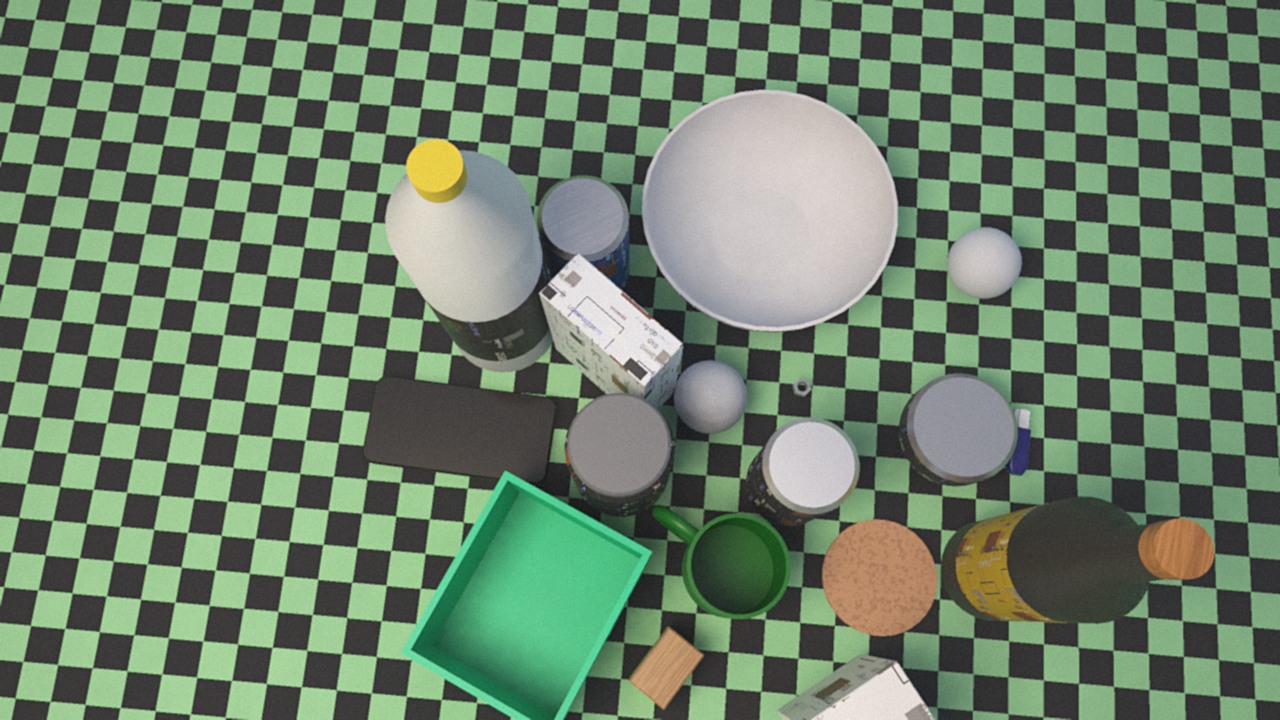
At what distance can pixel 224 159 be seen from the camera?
902 millimetres

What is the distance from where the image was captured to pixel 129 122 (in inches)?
35.82

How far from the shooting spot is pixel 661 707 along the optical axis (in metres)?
0.767

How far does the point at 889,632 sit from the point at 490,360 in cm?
36.8

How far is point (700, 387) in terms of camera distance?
2.635 ft

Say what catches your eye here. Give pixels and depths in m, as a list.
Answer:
- bin [527,603]: 0.818 m
- box [610,334]: 0.706 m

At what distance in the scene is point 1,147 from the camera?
90.4 centimetres

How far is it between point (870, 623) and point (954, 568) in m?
0.077

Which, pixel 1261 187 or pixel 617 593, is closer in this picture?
pixel 617 593

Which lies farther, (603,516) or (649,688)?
(603,516)

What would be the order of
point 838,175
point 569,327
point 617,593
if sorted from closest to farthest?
1. point 569,327
2. point 617,593
3. point 838,175

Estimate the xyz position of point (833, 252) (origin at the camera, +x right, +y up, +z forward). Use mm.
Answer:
(158, 88, 875)

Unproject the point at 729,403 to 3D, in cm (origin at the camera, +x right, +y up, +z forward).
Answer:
(6.7, -3.3, 80.4)

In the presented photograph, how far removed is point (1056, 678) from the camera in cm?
81.0

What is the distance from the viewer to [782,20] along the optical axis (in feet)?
3.065

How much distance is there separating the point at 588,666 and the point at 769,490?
0.563 feet

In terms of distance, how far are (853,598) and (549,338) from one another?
0.310 m

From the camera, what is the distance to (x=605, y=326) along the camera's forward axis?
707 millimetres
